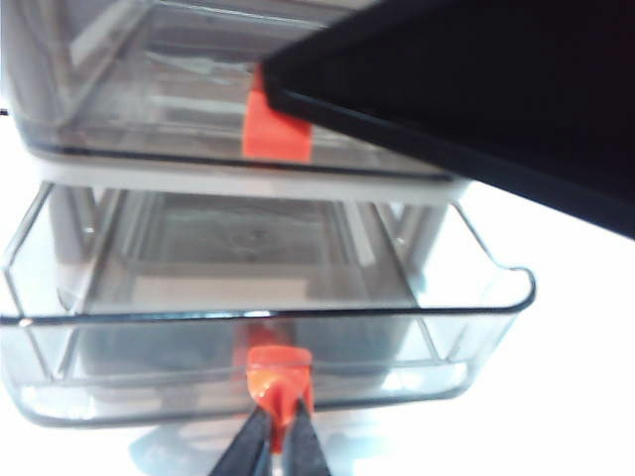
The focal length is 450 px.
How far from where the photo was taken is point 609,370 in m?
0.228

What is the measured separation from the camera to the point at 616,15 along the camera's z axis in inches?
2.48

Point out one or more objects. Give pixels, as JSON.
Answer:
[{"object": "top drawer", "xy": [199, 89]}]

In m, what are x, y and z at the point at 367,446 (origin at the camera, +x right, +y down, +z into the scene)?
(0.016, 0.081, 0.176)

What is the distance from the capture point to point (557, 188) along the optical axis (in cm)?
6.8

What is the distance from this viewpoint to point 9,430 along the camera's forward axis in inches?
6.24

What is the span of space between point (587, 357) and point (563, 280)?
0.204 ft

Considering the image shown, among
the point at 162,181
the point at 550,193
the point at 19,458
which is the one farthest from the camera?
the point at 19,458

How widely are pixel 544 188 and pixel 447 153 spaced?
0.016 metres

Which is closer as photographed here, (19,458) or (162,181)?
(162,181)

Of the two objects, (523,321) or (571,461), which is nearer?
(571,461)

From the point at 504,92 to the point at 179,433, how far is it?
0.522ft

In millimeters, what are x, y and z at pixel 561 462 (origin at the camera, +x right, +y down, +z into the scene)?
(95, 91, 183)

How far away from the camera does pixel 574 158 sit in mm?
72

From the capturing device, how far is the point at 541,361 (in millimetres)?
225

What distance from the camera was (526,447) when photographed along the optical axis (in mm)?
186

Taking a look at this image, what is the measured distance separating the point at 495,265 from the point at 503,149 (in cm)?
21.5

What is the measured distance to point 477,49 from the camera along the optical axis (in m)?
0.073
